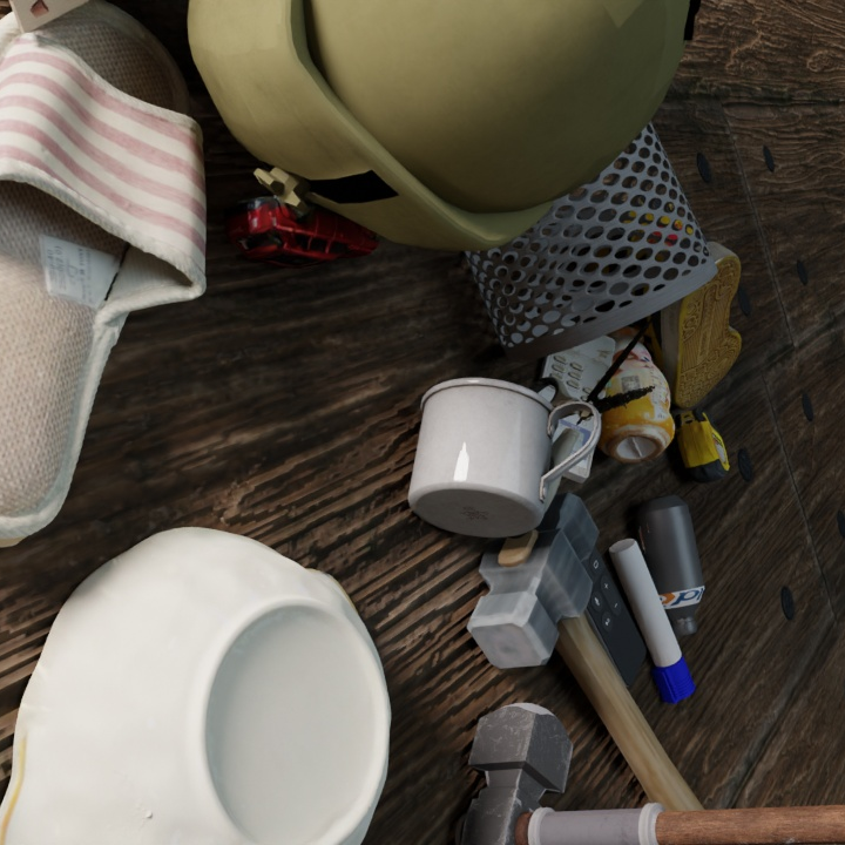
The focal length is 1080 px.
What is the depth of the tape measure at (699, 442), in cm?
96.9
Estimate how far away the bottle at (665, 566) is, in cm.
86.3
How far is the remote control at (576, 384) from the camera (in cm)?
79.2
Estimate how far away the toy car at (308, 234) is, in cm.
58.3
